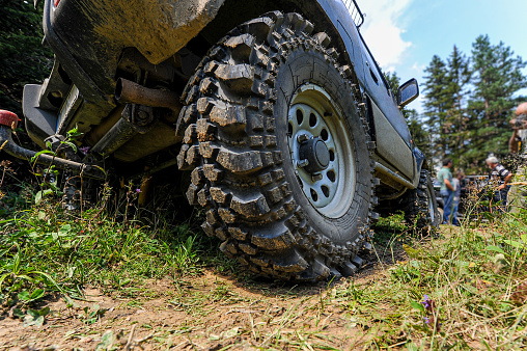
- The exhaust pipe at (145, 96) is it farther from camera than the point at (277, 4)?
- Nope.
- i need the depth for the steel wheel rim at (336, 142)
Report lengths in centimetres.
- 118.8 cm.
- Figure out whether the point at (239, 141) or the point at (33, 128) is nearer the camera.
- The point at (239, 141).
